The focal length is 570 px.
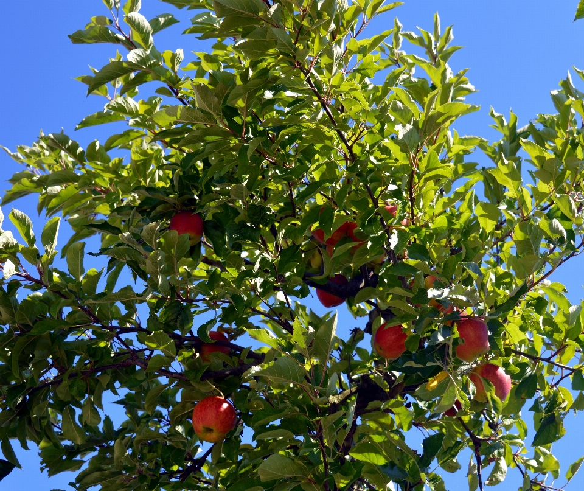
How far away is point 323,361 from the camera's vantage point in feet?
7.70

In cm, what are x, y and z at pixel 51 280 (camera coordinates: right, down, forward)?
(-112, 16, 268)

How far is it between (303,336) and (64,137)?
177 centimetres

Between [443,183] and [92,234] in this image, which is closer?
[443,183]

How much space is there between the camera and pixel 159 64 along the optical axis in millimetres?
2656

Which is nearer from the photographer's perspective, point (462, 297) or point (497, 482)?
point (462, 297)

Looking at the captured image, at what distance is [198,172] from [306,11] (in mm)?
1084

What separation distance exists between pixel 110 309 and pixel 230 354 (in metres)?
0.66

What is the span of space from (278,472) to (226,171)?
1277 mm

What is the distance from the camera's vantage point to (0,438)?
112 inches

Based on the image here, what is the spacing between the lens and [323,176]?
97.7 inches

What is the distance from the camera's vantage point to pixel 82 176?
10.3 ft

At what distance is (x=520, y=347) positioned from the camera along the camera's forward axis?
2873 mm

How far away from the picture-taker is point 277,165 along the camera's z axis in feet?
8.46

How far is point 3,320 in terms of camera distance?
2678 millimetres

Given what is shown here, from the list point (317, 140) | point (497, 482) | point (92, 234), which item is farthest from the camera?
point (92, 234)

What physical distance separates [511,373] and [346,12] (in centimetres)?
172

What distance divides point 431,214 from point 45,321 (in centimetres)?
178

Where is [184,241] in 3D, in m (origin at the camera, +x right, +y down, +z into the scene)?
(-0.47, -0.02, 2.53)

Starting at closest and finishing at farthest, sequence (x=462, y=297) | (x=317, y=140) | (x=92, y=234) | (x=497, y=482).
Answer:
1. (x=462, y=297)
2. (x=317, y=140)
3. (x=497, y=482)
4. (x=92, y=234)

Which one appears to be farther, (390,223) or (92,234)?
(92,234)

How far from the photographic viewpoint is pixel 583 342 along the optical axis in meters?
2.29

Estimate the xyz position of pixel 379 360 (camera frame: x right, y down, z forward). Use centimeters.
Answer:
(50, 66, 328)
